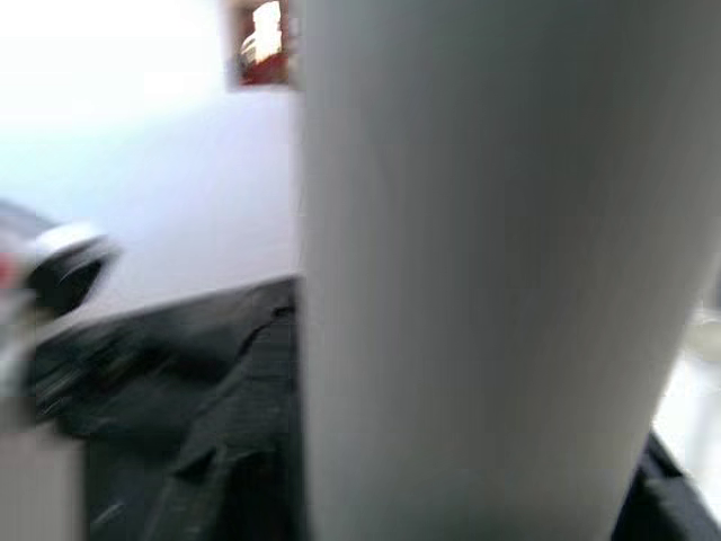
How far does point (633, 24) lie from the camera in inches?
1.52

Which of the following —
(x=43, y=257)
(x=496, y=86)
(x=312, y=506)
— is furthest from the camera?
(x=43, y=257)

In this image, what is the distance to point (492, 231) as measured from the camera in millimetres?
47

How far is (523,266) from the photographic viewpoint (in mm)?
48

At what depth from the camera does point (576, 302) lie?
4.9cm

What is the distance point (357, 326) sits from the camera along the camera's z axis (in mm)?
56

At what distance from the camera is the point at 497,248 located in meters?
0.047

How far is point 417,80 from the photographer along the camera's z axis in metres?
0.044

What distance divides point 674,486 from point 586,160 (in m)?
0.050

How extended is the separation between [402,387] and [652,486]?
0.039 metres

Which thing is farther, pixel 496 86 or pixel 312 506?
pixel 312 506

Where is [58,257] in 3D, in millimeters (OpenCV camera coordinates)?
(-142, -4, 217)

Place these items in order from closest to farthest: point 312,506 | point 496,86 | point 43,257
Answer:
point 496,86 < point 312,506 < point 43,257

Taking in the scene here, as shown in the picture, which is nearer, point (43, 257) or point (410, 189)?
point (410, 189)

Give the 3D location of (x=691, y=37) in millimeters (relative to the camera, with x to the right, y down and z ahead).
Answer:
(29, -20, 39)

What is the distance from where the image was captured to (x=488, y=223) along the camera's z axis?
1.82 inches

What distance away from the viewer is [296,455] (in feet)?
0.198

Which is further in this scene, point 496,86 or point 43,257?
point 43,257

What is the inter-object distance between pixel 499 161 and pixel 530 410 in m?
0.031

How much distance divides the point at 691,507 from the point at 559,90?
58 millimetres

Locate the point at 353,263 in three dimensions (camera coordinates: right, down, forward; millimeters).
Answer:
(-1, 0, 54)

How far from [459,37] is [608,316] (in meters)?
0.034
